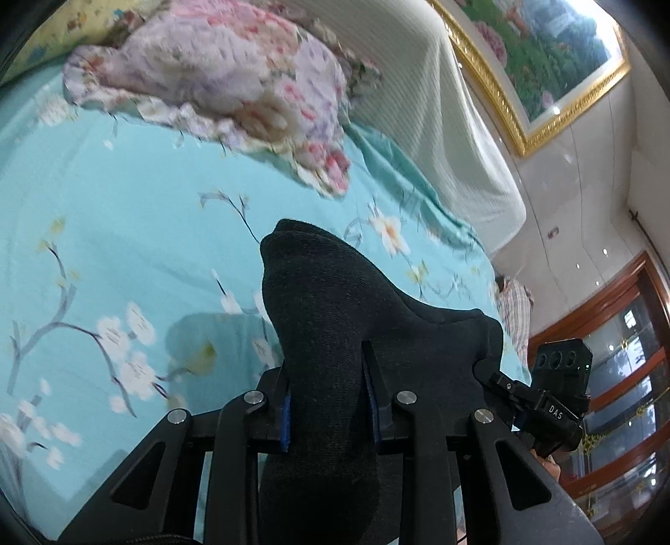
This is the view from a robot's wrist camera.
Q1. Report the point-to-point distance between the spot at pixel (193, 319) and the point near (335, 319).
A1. ~112mm

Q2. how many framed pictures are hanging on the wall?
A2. just one

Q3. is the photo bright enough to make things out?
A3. yes, the room is well lit and most things are easy to see.

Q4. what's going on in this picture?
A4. a black gripper is holding up a piece of dark fabric in front of a bed with a light blue floral sheet, with another gripper, a framed picture and a wood-framed glass door in the background.

